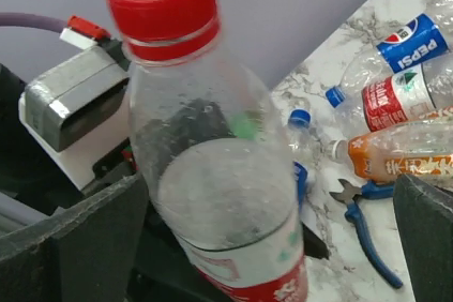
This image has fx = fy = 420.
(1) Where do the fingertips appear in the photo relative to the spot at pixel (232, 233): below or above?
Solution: Above
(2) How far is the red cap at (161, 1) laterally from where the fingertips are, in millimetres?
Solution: Left: 27 mm
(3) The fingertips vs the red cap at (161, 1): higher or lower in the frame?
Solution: Lower
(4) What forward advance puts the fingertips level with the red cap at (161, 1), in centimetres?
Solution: 1.7 cm
